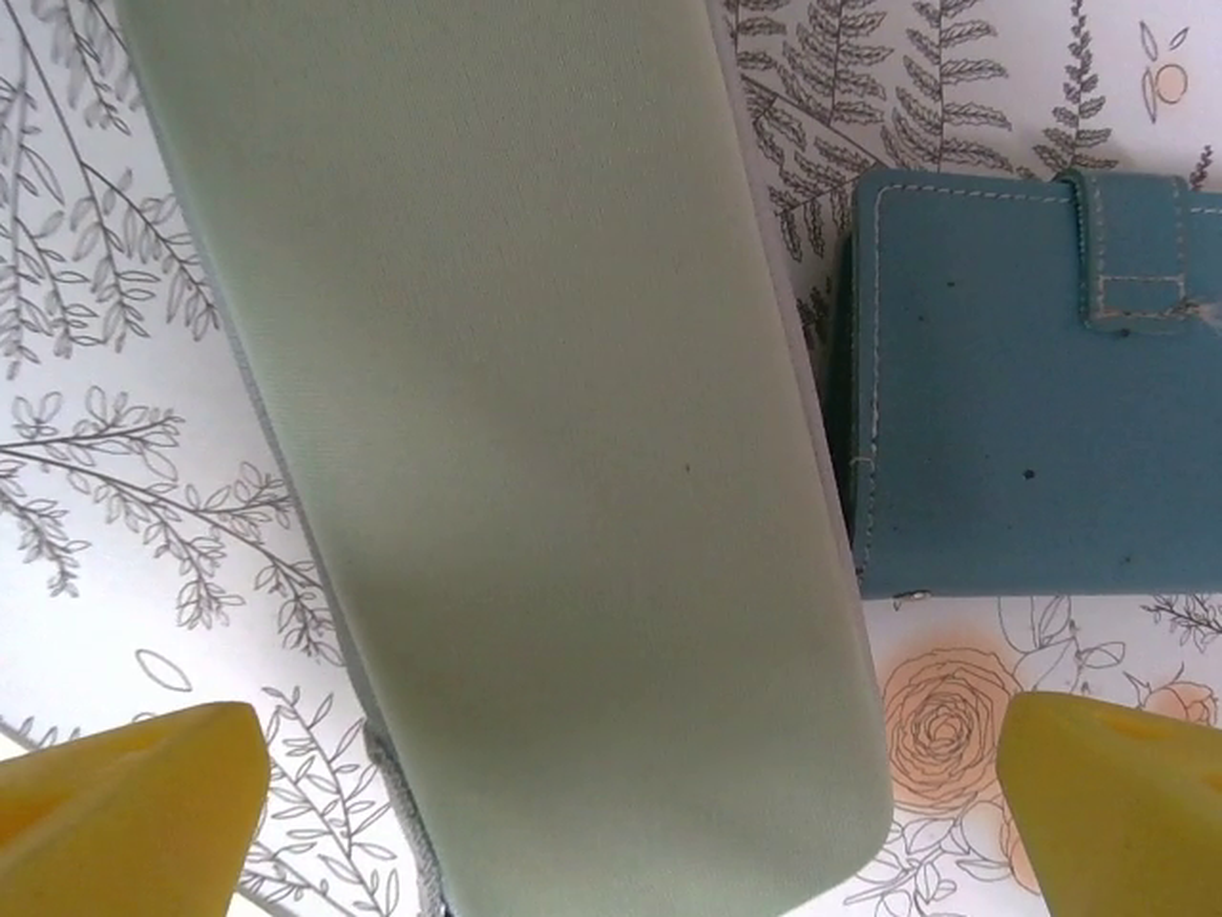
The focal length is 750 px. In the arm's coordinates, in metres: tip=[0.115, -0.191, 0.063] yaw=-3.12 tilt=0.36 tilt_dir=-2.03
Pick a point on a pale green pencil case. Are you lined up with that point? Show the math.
Pale green pencil case: pixel (535, 421)
Going straight down, the gripper lands at: (621, 703)
Offset right in the image ≈ -0.010 m
Offset up in the image ≈ 0.038 m
Image right, in the arm's axes = (cos(yaw), sin(yaw)) = (cos(-3.12), sin(-3.12)) = (-1.000, -0.022)
Image up, in the arm's axes = (-sin(yaw), cos(yaw)) = (0.022, -1.000)
Move = offset right * image right + offset up * image up = -0.010 * (-1.000, -0.022) + 0.038 * (0.022, -1.000) = (0.011, -0.038) m
New position = tip + move = (0.115, -0.191) + (0.011, -0.038) = (0.126, -0.229) m
Length of the move = sqrt(0.011^2 + (-0.038)^2) = 0.040 m
Lined up (within 0.02 m)? 0.040 >= 0.02, so no
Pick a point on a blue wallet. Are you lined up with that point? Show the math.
Blue wallet: pixel (1012, 383)
Going straight down, the gripper lands at: (621, 703)
Offset right in the image ≈ 0.075 m
Offset up in the image ≈ 0.041 m
Image right, in the arm's axes = (cos(yaw), sin(yaw)) = (cos(-3.12), sin(-3.12)) = (-1.000, -0.022)
Image up, in the arm's axes = (-sin(yaw), cos(yaw)) = (0.022, -1.000)
Move = offset right * image right + offset up * image up = 0.075 * (-1.000, -0.022) + 0.041 * (0.022, -1.000) = (-0.074, -0.043) m
New position = tip + move = (0.115, -0.191) + (-0.074, -0.043) = (0.041, -0.234) m
Length of the move = sqrt((-0.074)^2 + (-0.043)^2) = 0.086 m
Lined up (within 0.02 m)? 0.086 >= 0.02, so no
